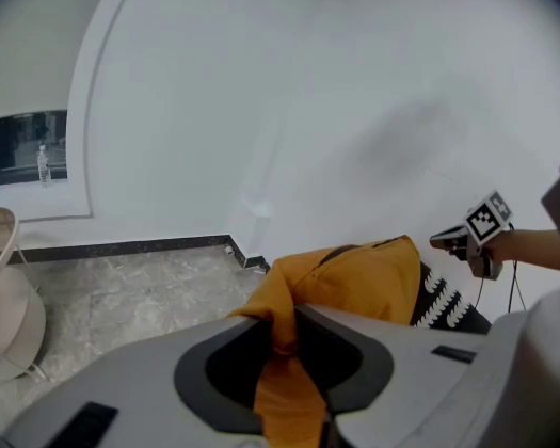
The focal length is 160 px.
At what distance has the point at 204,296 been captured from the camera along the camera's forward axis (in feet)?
2.41

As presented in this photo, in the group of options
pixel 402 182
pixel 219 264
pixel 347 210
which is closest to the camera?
pixel 402 182

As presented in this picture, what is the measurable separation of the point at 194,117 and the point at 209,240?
741mm

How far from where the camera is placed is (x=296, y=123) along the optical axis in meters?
0.78

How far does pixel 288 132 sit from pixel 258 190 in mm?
364

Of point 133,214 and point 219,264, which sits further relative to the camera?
point 219,264

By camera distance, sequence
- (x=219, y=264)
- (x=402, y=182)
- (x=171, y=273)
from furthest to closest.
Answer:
(x=219, y=264) > (x=171, y=273) > (x=402, y=182)

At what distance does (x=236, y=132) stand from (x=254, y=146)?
135mm

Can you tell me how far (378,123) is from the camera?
0.52 metres

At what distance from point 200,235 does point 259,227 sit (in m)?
0.40

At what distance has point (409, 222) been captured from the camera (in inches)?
18.47

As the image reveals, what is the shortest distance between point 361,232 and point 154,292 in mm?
982

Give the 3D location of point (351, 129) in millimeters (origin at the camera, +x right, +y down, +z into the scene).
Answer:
(298, -391, 591)

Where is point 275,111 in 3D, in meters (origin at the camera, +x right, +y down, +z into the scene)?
(-0.016, -0.633, 0.803)

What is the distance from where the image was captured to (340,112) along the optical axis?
610 millimetres

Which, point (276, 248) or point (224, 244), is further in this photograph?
point (224, 244)

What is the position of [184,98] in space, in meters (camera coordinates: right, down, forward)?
(-0.402, -0.551, 0.528)

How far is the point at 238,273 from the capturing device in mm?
955

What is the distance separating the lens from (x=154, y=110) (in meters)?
0.48

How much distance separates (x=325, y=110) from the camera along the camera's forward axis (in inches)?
25.85

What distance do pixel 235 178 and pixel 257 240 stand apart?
402mm

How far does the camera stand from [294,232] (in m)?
0.83

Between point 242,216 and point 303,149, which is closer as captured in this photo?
point 303,149
